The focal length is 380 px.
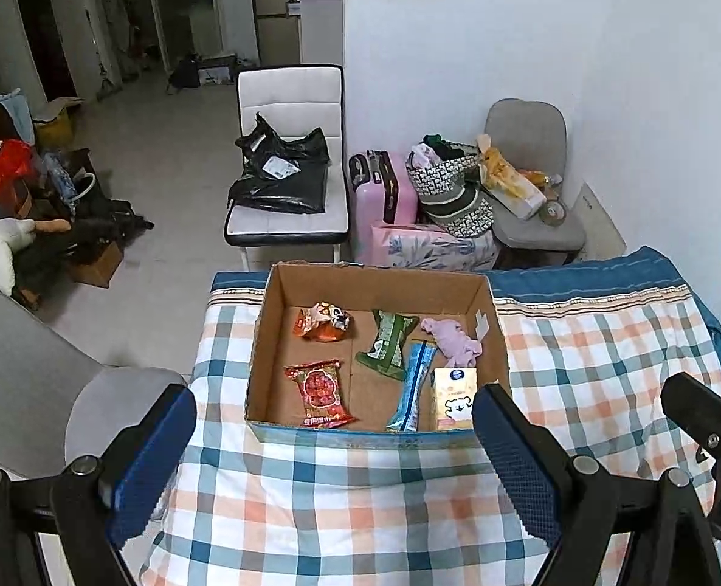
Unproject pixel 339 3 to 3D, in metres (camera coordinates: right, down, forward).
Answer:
(-0.096, -1.844, 1.849)

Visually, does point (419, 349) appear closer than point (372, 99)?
Yes

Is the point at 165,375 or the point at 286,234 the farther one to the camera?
the point at 286,234

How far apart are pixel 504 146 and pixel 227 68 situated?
3.01 meters

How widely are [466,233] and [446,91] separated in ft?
1.81

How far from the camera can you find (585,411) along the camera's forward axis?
528 mm

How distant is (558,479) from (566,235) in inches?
55.99

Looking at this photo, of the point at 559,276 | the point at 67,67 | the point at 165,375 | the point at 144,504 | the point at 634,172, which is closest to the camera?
the point at 144,504

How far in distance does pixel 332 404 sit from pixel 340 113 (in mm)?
1131

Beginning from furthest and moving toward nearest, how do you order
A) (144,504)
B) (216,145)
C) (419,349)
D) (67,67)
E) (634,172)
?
(67,67) > (216,145) > (634,172) > (419,349) > (144,504)

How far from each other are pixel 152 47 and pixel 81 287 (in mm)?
3867

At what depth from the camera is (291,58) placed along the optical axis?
130.87 inches

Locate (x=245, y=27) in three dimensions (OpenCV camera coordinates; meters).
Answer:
(-1.134, -2.740, 2.994)

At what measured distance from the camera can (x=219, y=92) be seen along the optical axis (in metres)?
2.97

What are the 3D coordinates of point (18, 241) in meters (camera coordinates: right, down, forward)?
(-1.319, -0.188, 0.977)

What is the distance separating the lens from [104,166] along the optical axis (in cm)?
219.5

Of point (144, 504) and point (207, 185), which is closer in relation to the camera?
point (144, 504)

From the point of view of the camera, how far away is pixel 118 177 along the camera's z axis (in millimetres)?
2104

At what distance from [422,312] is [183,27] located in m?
4.41

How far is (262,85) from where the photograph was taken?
1175 millimetres

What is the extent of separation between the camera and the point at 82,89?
2968mm

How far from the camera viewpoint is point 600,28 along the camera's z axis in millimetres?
916

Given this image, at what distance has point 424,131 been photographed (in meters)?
1.38
